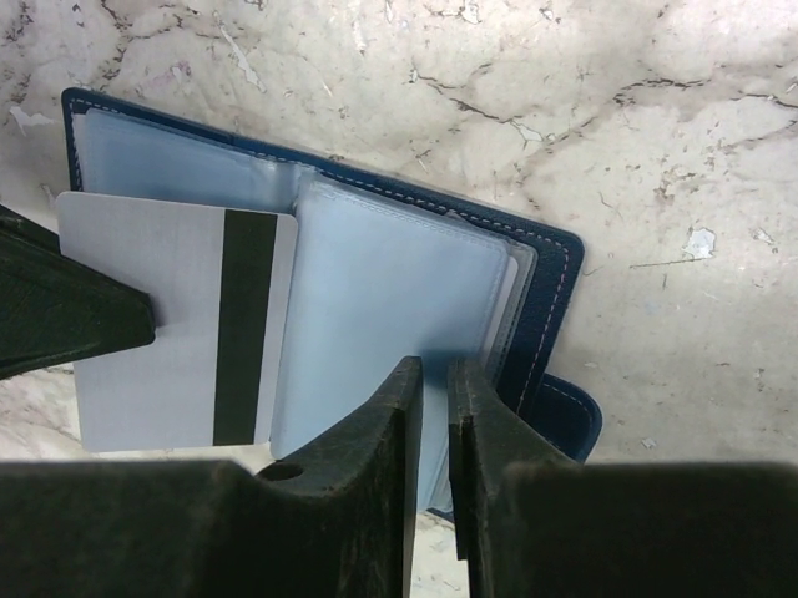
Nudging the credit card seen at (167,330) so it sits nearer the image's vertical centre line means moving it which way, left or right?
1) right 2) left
1
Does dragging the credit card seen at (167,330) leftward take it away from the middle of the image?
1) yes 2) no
1
